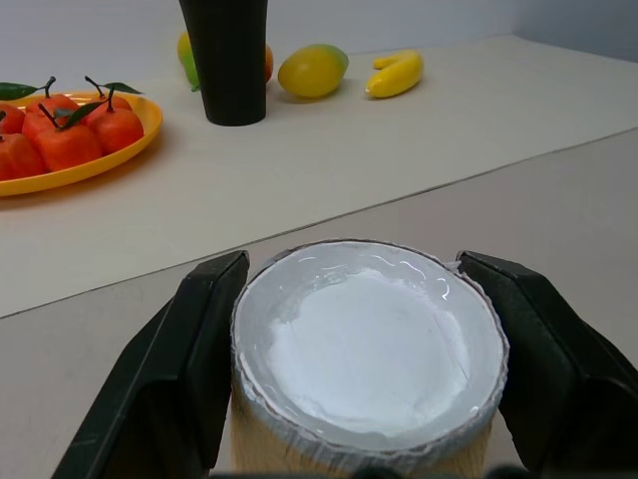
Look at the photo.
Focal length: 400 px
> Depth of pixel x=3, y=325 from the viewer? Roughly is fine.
0.18 m
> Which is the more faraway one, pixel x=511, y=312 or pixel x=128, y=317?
pixel x=128, y=317
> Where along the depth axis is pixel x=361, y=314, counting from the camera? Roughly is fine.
0.08 m
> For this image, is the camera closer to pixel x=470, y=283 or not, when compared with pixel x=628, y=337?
yes
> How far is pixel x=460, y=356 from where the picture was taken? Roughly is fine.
0.07 m
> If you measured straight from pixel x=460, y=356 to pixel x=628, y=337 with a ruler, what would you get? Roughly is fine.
0.16 m
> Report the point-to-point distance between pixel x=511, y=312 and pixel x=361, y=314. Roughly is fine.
0.03 m
